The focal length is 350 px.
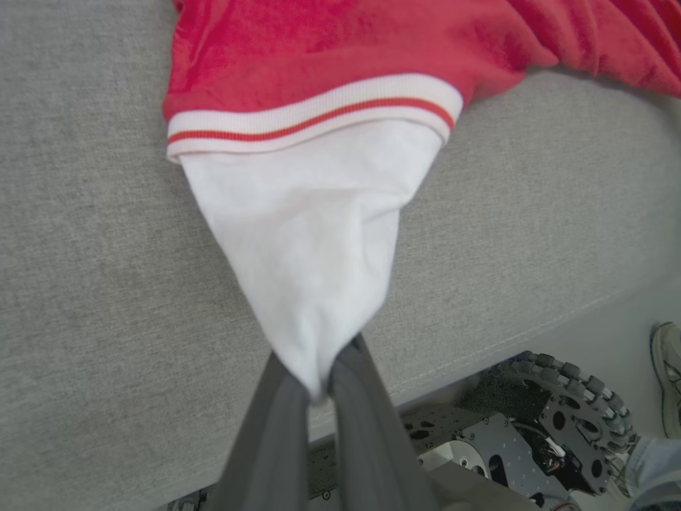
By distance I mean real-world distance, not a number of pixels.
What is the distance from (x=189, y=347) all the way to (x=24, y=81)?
11.3cm

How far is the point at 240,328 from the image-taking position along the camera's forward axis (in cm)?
14.0

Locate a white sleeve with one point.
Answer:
(306, 234)

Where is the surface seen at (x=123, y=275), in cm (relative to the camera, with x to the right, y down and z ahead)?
(-8.0, 0.7, 12.4)

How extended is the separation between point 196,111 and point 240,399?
0.365ft

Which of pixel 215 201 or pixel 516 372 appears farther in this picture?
pixel 516 372

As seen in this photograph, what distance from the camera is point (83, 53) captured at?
126 mm

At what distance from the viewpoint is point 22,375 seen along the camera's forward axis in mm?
108

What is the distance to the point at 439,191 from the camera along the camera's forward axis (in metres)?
0.187

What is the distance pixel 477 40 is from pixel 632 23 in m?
0.149

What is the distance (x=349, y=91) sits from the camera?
121 mm

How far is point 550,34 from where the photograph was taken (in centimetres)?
20.1

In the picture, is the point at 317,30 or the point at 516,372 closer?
the point at 317,30

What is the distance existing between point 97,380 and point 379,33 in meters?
0.169

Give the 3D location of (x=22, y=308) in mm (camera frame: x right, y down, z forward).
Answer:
(-109, 18, 111)

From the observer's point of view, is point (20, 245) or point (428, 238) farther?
point (428, 238)

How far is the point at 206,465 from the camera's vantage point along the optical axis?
5.24 inches

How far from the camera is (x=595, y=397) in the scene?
0.448m
